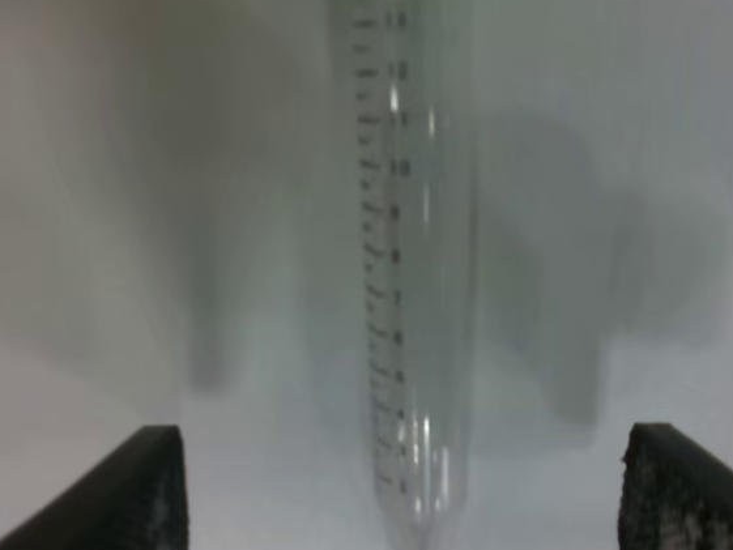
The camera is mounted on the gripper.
Prompt: what's the real distance the test tube at <410, 291> to the spot at <182, 301>
[1] 0.8 in
[2] 1.5 in
Response: 2

Prompt: How far into the scene is the test tube at <410, 291>, counting from the camera?
[1] 2.7 in
[2] 5.4 in
[3] 3.8 in
Response: 2

Prompt: Using depth, how far is the spot at <631, 252> from the spot at <660, 345>?
[1] 0.7 in
[2] 1.5 in
[3] 0.2 in
[4] 0.3 in
Response: 1

Prompt: Please tell me the depth of the spot at <15, 98> as seen from the camera.
[1] 5.1 in
[2] 11.5 in
[3] 3.4 in
[4] 7.6 in
Response: 1

Prompt: I want to know how far the spot at <182, 301> is from the camera.
[1] 5.4 in
[2] 11.0 in
Response: 1

Prompt: Please report the distance between the lens and the spot at <3, 73>.
[1] 11.4 in
[2] 5.0 in
[3] 7.6 in
Response: 2

Prompt: Distance, the spot at <3, 73> to the spot at <218, 345>?
[1] 2.2 in
[2] 1.1 in
Response: 1

